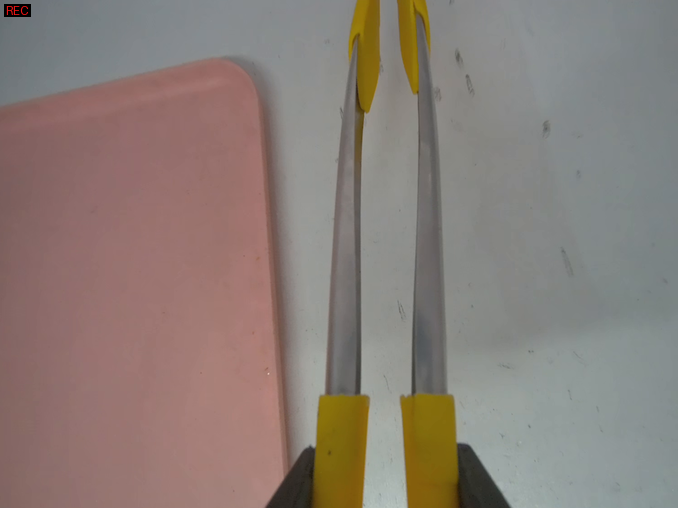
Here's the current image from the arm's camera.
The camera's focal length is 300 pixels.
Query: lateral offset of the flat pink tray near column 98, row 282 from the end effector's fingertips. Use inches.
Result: left by 7.2
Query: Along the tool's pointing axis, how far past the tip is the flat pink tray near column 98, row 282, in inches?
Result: 4.7
